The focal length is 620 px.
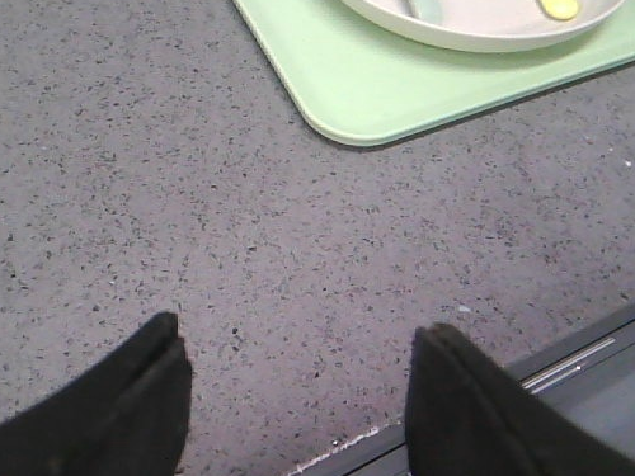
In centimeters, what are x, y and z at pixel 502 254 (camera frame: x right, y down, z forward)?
(8.9, 0.8, 30.2)

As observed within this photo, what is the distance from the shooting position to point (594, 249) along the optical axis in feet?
1.01

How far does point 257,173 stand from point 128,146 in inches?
2.63

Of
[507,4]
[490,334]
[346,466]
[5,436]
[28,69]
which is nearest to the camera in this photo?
[5,436]

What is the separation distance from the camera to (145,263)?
0.927ft

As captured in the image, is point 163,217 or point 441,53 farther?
point 441,53

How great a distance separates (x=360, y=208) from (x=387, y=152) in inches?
1.57

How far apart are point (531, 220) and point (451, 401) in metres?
0.23

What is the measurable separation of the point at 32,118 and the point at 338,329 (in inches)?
7.52

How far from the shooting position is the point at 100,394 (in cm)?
8.5

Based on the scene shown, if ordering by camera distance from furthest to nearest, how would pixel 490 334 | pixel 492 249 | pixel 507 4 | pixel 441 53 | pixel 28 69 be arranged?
pixel 507 4
pixel 441 53
pixel 28 69
pixel 492 249
pixel 490 334

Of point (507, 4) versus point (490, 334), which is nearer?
point (490, 334)

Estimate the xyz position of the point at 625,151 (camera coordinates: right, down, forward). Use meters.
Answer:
(0.169, -0.047, 0.343)

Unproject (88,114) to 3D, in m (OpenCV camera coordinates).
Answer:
(-0.120, -0.064, 0.324)

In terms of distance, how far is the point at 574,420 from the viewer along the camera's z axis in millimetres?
261

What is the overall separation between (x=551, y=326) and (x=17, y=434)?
0.25 meters

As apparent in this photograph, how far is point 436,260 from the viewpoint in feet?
0.97

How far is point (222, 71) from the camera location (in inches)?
13.70

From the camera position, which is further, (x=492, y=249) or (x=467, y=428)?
(x=492, y=249)

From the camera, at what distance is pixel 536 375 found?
0.27 m

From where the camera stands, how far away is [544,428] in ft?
0.27

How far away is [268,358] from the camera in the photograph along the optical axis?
0.27 m
